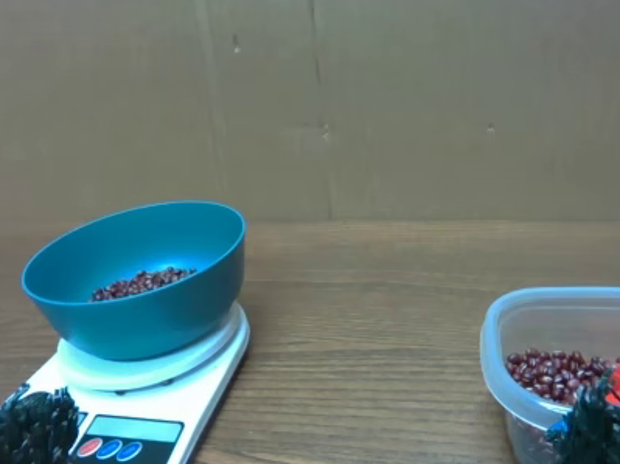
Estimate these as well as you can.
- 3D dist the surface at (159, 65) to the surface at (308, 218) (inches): 11
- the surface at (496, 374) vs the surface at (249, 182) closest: surface at (496, 374)
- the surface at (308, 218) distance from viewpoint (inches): 26
